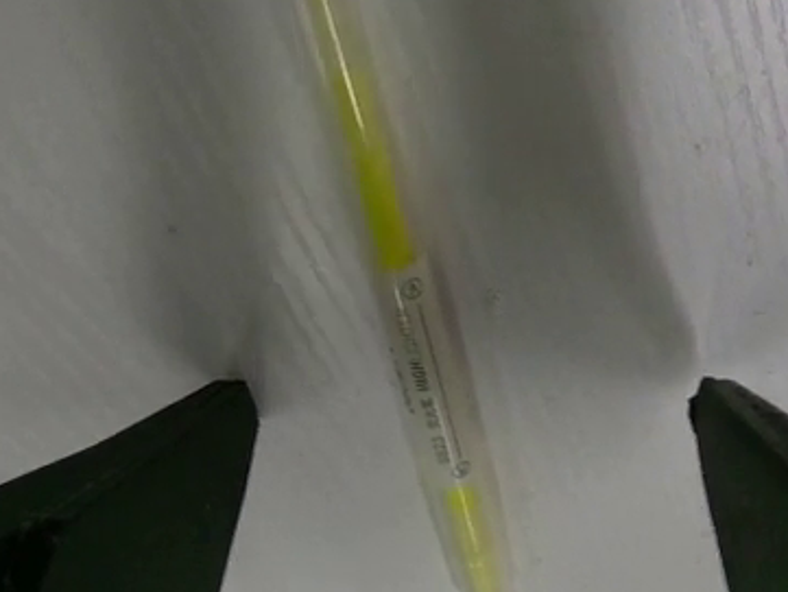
fingertips to the pen at (435, 381)	0.007 metres.
